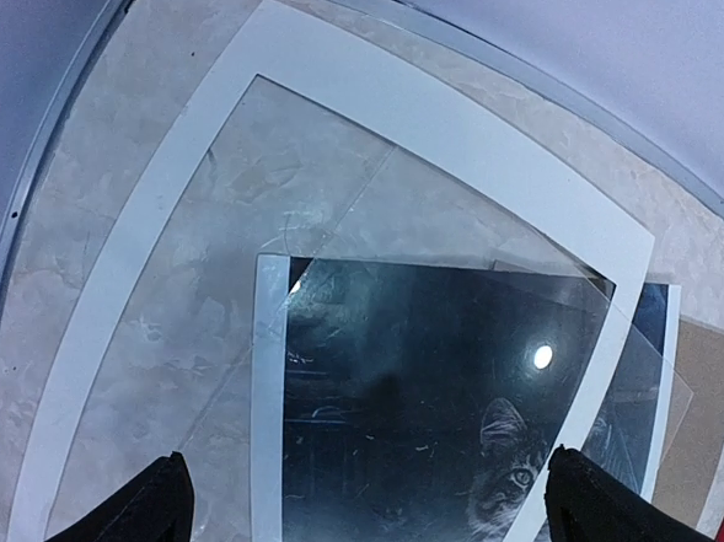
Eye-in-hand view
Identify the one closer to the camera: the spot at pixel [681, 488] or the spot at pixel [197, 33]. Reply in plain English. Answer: The spot at pixel [197, 33] is closest.
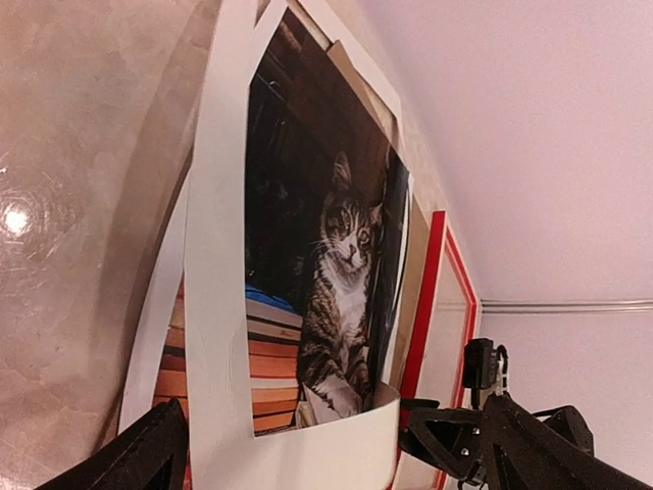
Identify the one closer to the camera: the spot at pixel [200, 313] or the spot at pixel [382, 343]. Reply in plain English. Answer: The spot at pixel [200, 313] is closest.
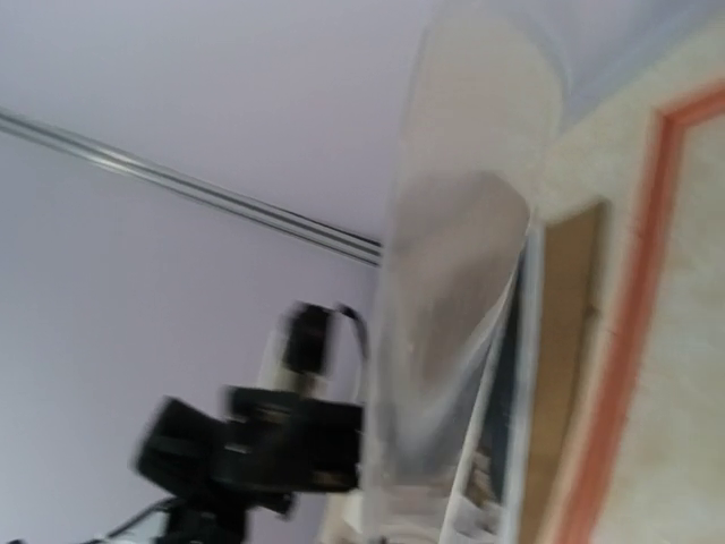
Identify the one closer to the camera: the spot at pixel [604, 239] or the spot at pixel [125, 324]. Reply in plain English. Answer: The spot at pixel [604, 239] is closest.
